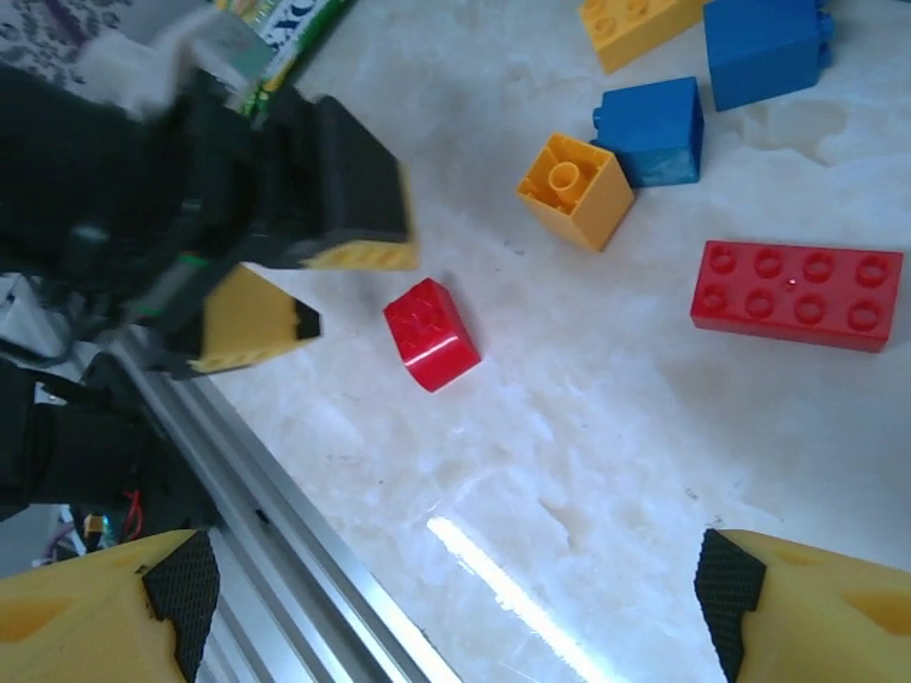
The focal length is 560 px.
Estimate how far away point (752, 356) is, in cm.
21.9
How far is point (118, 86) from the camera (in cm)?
21.8
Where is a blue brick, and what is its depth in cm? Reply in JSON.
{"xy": [649, 124], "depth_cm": 23.1}
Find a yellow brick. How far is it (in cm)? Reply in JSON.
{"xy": [574, 188], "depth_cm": 23.3}
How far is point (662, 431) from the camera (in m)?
0.229
